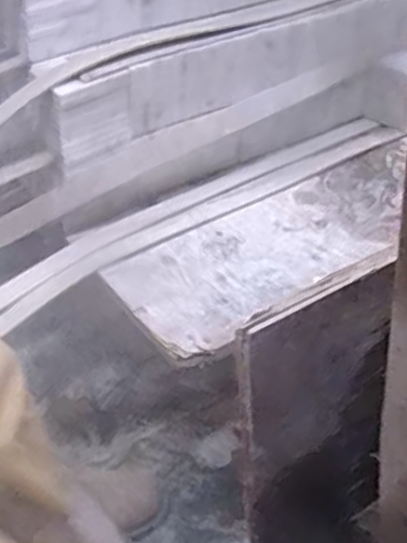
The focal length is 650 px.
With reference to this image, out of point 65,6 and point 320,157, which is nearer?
point 65,6

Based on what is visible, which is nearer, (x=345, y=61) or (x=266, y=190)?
(x=266, y=190)

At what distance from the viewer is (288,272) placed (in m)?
0.804

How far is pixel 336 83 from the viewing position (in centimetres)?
107.2

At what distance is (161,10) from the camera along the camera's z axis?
0.940 meters

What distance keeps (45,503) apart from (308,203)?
0.643m

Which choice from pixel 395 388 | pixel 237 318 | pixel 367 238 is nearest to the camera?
pixel 395 388

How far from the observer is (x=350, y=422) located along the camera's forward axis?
0.614 metres

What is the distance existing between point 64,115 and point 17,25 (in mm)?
160

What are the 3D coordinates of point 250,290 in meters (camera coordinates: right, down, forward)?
(0.056, 0.020, 0.786)

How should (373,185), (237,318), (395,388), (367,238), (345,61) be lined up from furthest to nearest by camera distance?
1. (345,61)
2. (373,185)
3. (367,238)
4. (237,318)
5. (395,388)

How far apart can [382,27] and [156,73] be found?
0.499m

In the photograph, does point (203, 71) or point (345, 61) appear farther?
point (345, 61)

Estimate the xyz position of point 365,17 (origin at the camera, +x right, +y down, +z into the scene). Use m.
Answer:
(0.285, -0.448, 1.098)

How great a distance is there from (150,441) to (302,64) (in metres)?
0.614

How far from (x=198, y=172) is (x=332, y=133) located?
0.277 meters

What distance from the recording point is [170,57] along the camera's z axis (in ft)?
2.861

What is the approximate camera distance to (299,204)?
36.73 inches

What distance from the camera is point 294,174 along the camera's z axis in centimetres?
99.8

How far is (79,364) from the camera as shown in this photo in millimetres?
1067

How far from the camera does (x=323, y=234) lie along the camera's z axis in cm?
85.7

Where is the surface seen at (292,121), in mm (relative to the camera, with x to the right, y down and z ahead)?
(148, -249, 1053)

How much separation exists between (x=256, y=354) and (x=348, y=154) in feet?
2.167
